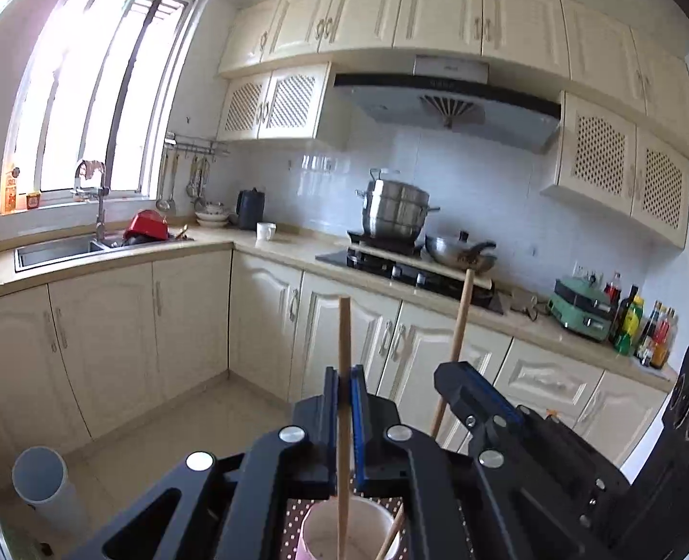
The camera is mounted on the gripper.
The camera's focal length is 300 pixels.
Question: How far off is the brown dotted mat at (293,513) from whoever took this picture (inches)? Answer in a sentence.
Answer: The z-distance from the camera to the brown dotted mat at (293,513) is 10.4 in.

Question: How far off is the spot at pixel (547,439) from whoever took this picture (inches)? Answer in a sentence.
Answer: The z-distance from the camera to the spot at pixel (547,439) is 4.1 in.

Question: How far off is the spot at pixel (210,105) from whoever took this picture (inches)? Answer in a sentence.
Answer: The z-distance from the camera to the spot at pixel (210,105) is 58.0 in.

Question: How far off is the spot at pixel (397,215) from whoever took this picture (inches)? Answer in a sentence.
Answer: The z-distance from the camera to the spot at pixel (397,215) is 46.6 in.

